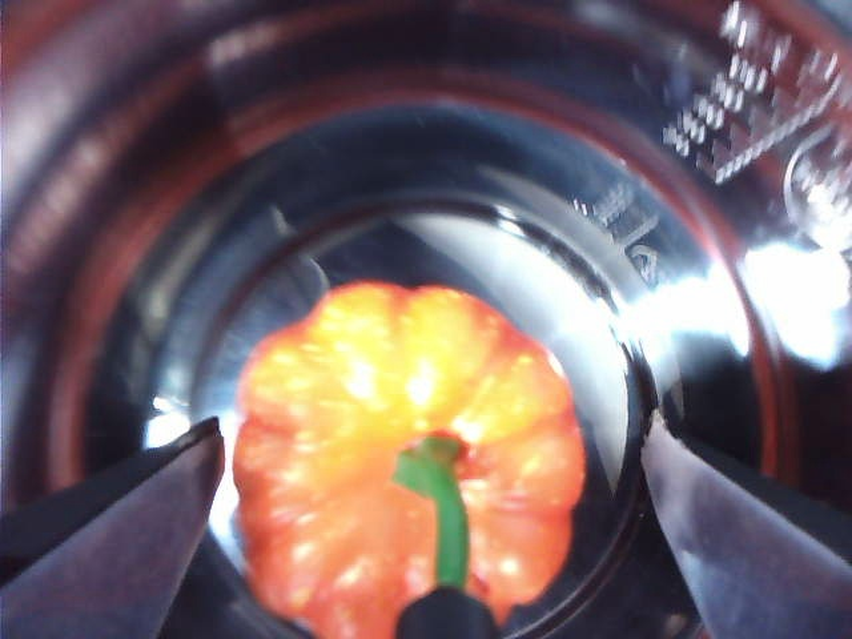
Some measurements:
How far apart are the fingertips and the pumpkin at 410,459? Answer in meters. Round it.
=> It measures 0.03 meters.
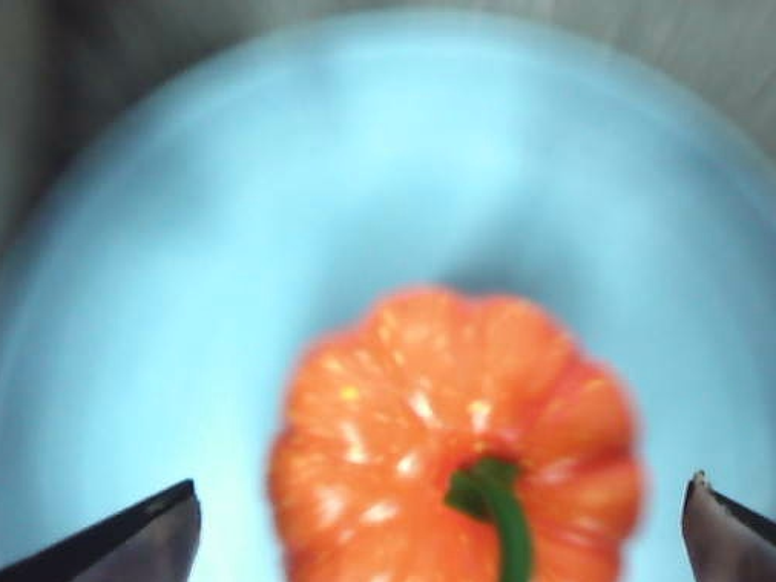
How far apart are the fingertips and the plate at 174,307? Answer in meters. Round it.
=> It measures 0.09 meters.
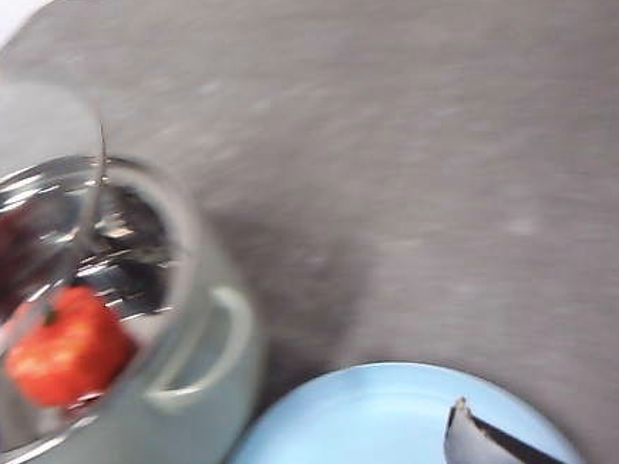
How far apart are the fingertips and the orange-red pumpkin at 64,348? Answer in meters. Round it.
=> It measures 0.27 meters.
